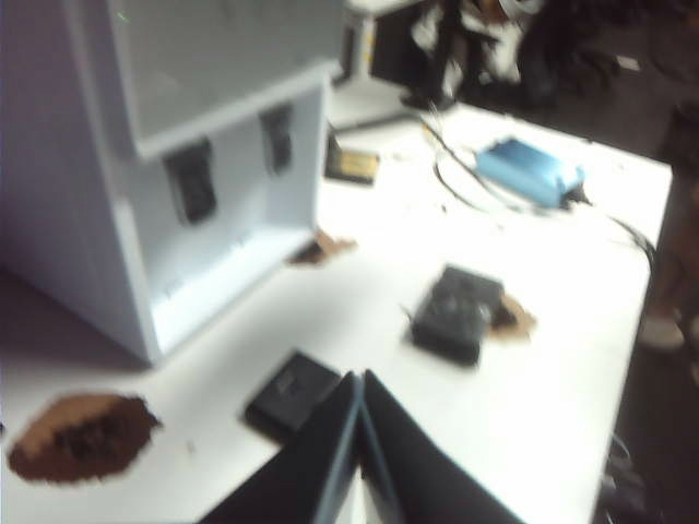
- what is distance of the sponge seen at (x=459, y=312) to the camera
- Somewhere near 49.0 centimeters.
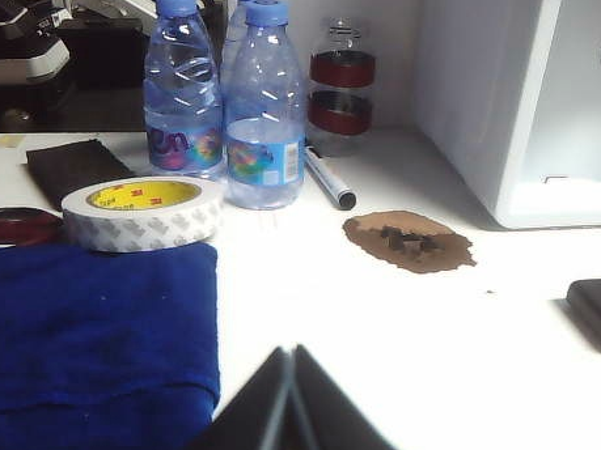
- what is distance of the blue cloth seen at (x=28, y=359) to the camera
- Somewhere near 30.5 centimeters.
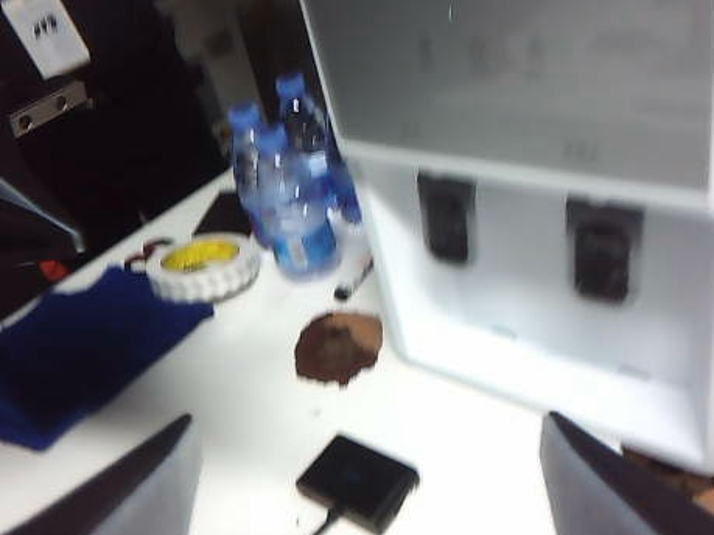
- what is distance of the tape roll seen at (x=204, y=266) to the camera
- Somewhere near 75.8 centimeters.
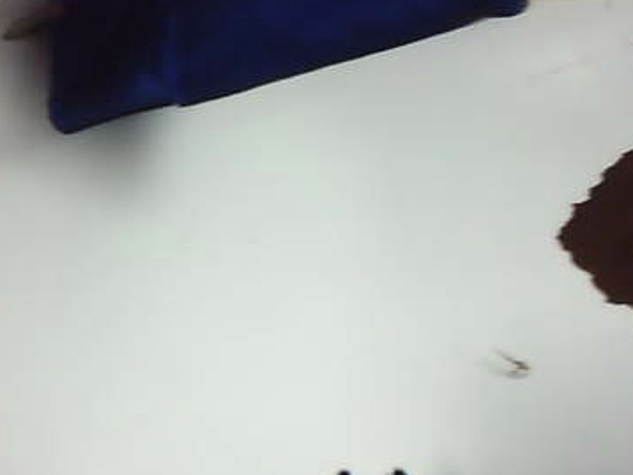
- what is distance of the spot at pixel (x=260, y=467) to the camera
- Somewhere near 17.8 centimeters.
